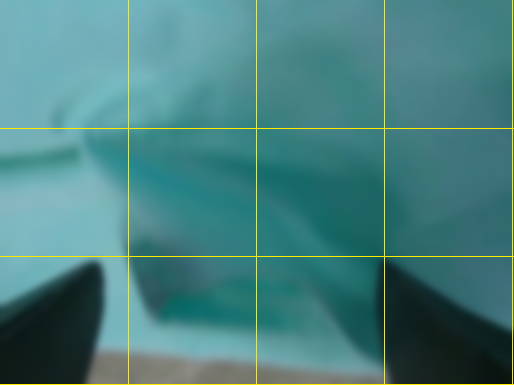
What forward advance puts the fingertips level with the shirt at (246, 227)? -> roughly 0.7 inches
